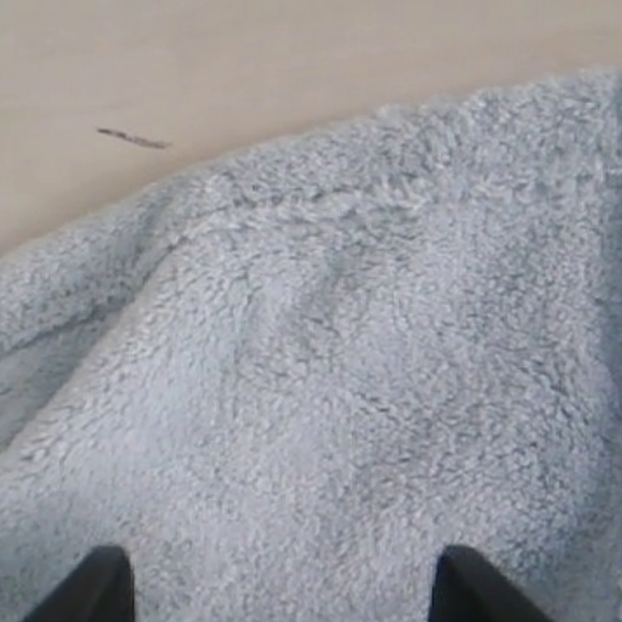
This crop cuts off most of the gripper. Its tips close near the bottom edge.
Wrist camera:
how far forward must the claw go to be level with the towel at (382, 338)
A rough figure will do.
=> 7 centimetres
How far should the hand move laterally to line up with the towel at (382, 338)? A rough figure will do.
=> right: 2 centimetres
